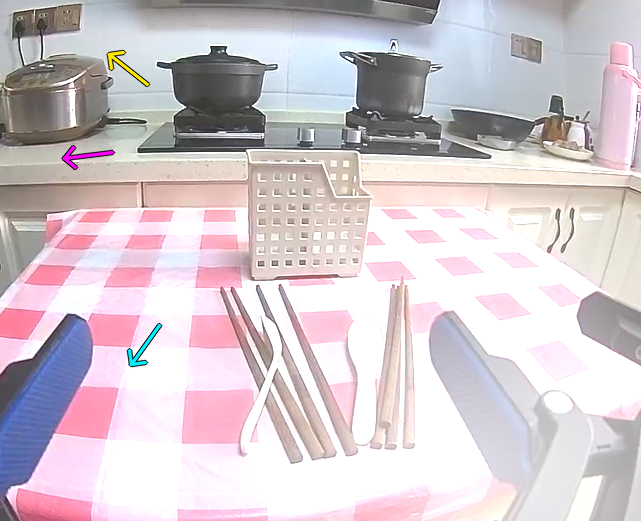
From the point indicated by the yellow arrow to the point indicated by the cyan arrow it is 113.3 cm.
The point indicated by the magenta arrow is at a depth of 65.2 cm.
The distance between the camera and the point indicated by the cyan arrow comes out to 33.5 cm.
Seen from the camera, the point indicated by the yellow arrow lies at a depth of 104.1 cm.
